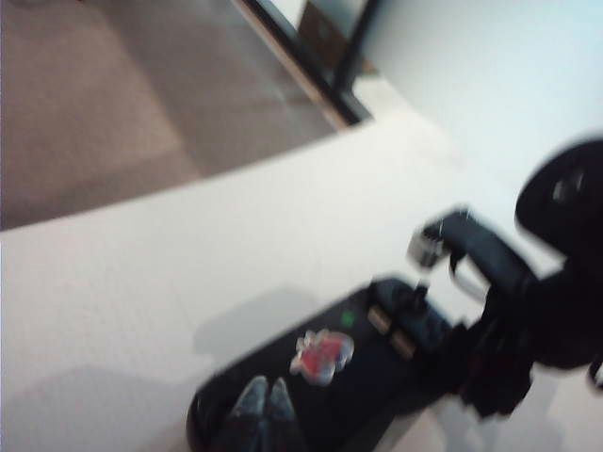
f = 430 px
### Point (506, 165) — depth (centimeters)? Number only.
130.1

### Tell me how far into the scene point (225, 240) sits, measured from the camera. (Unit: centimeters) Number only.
38.3

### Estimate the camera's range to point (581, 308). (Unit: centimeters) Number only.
24.1

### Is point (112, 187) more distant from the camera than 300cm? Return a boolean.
false

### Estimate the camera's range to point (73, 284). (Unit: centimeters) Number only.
31.8

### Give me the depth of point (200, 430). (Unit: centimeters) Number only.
25.4

